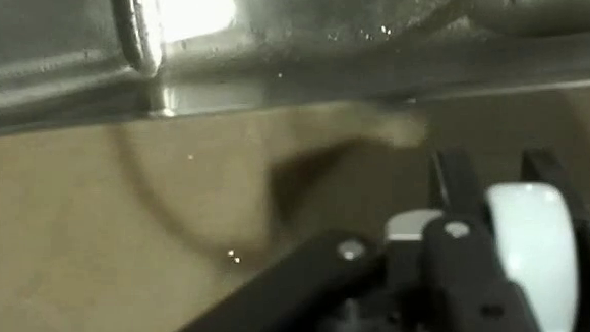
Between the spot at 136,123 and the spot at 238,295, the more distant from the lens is the spot at 136,123.
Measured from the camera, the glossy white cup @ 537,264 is 127 mm away.
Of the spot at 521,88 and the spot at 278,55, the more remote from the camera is the spot at 278,55.
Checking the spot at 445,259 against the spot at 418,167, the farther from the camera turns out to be the spot at 418,167.
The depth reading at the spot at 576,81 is 197 mm.
